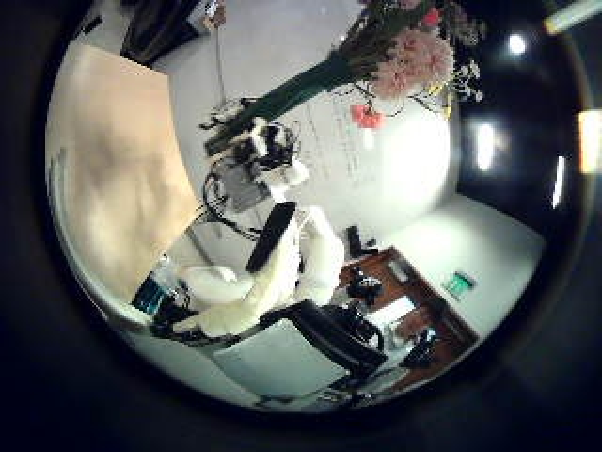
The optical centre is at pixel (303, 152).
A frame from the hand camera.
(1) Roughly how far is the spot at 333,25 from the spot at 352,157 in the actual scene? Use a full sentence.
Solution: From the spot at 333,25 to the spot at 352,157 it is 123.9cm.
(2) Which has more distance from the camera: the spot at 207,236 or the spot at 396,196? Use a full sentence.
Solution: Between the spot at 207,236 and the spot at 396,196, the one that lies farther from the camera is the spot at 396,196.
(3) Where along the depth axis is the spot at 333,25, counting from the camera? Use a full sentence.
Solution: In this image, the depth of the spot at 333,25 is roughly 101.3cm.
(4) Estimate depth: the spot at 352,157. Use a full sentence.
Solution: The distance between the lens and the spot at 352,157 is 119.1cm.
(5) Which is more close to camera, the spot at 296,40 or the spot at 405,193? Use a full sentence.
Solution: Of the two, the spot at 296,40 and the spot at 405,193, the one nearest the camera is the spot at 296,40.
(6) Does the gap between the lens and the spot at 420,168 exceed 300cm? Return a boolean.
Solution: false
